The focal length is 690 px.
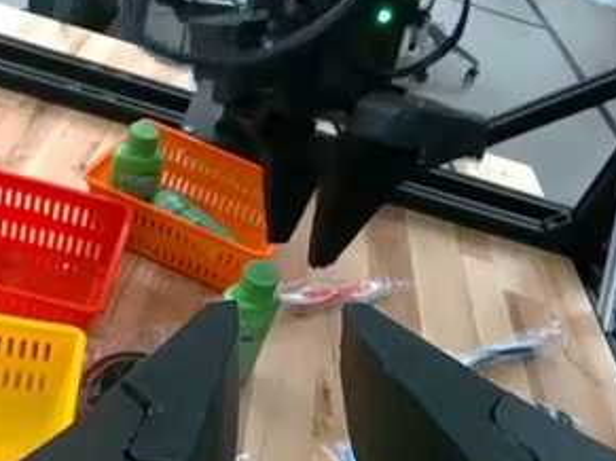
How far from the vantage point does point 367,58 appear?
1.070ft

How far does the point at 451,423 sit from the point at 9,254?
47.1 cm

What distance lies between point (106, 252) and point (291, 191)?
6.69 inches

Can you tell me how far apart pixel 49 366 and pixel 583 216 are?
539 millimetres

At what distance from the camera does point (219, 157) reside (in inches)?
23.05

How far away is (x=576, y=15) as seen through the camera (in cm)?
474.3

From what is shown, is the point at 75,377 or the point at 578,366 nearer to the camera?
the point at 75,377

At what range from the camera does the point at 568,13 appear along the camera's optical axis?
15.502ft

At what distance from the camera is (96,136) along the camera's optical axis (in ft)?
2.092

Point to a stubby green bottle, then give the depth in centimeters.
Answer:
[257, 292], 40.9 centimeters

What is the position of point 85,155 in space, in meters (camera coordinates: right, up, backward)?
(-0.203, 0.069, -0.607)

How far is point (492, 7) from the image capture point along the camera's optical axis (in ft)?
14.853

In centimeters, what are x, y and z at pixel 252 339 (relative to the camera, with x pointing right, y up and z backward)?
(-3.6, -6.9, -43.6)

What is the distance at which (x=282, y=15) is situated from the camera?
1.071 ft

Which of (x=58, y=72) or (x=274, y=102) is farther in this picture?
(x=58, y=72)

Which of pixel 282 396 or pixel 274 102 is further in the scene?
pixel 282 396

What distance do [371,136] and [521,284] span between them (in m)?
0.416

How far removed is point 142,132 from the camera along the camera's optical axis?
1.608 feet
